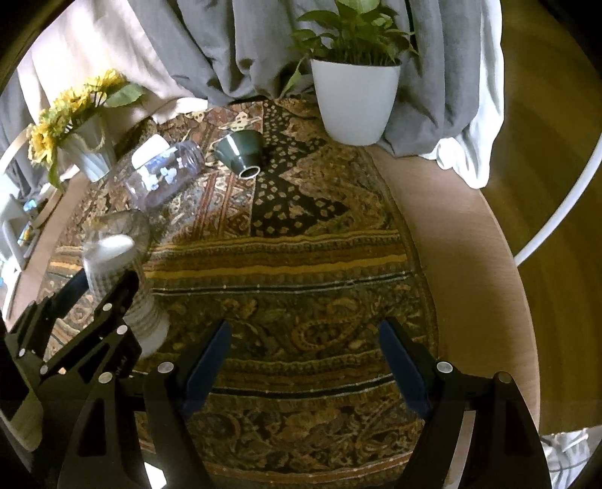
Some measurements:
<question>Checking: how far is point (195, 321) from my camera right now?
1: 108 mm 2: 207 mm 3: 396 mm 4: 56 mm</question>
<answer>2: 207 mm</answer>
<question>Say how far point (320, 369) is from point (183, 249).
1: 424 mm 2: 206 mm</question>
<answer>2: 206 mm</answer>
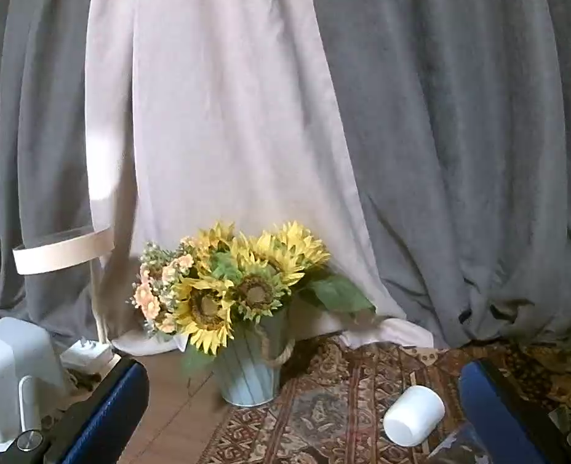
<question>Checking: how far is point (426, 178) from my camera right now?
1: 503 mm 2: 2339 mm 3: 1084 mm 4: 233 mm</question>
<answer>1: 503 mm</answer>
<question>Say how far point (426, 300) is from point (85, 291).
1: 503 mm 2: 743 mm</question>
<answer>2: 743 mm</answer>
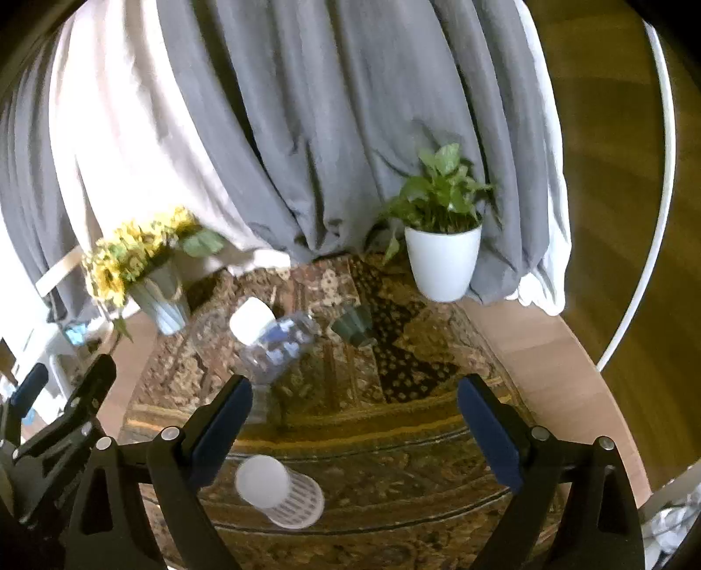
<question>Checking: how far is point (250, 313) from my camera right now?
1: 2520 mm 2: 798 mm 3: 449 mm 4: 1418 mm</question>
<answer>3: 449 mm</answer>
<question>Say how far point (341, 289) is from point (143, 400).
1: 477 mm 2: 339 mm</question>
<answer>1: 477 mm</answer>
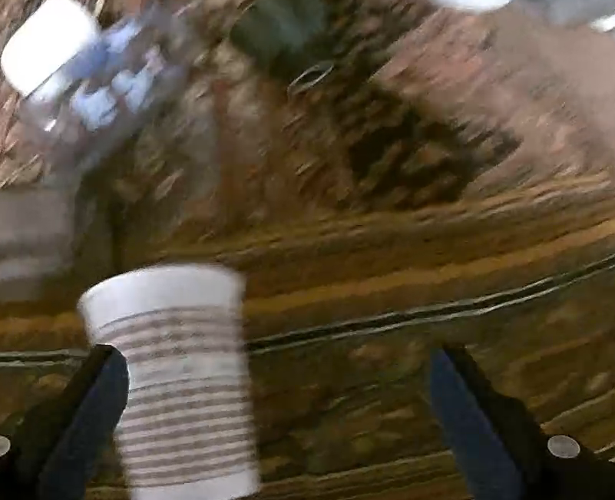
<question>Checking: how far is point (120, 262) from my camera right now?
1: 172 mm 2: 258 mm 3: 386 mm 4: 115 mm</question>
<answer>2: 258 mm</answer>
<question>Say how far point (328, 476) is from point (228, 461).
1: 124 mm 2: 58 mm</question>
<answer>2: 58 mm</answer>
